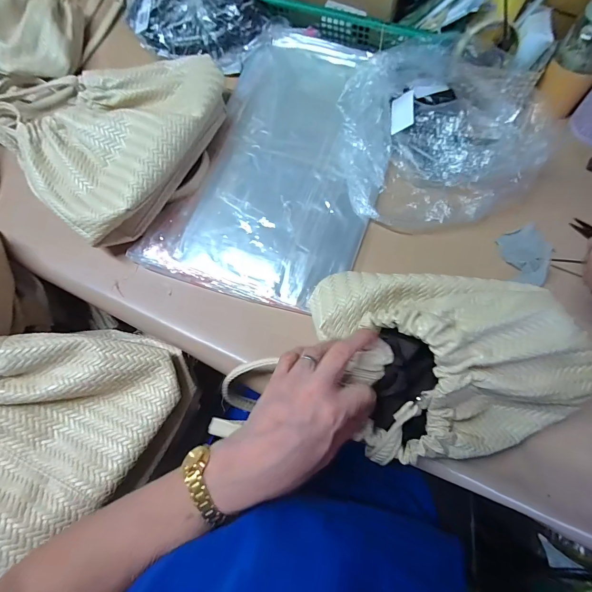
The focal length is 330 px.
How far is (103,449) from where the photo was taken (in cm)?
36.0

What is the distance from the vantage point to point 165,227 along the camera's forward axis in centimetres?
44.9

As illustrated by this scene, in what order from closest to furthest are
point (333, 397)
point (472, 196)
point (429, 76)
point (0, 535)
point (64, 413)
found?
point (333, 397) < point (0, 535) < point (64, 413) < point (472, 196) < point (429, 76)

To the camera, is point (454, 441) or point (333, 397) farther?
point (454, 441)

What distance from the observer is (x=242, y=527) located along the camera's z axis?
236 mm

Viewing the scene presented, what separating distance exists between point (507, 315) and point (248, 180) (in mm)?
372

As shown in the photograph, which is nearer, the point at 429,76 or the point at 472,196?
the point at 472,196

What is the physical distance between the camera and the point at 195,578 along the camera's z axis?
206 millimetres

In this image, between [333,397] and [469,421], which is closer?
[333,397]

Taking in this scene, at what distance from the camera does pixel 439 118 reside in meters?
0.420

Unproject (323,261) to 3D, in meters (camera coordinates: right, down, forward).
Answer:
(0.036, -0.046, 0.435)

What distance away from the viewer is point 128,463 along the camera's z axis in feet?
1.169

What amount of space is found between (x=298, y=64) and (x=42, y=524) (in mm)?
697

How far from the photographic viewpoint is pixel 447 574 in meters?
0.210

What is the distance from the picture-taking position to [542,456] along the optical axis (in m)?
0.344

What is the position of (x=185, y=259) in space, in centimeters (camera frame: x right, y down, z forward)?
(-14.7, -4.9, 43.4)

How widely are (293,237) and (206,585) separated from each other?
0.358 metres

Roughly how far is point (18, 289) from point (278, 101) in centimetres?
47.8

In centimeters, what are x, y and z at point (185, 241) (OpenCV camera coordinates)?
(-14.9, -7.4, 44.2)

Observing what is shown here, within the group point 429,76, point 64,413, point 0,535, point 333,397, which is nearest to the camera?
point 333,397

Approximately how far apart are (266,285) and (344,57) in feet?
1.399

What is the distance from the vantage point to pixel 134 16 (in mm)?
581

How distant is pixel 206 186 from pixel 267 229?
12.1 cm
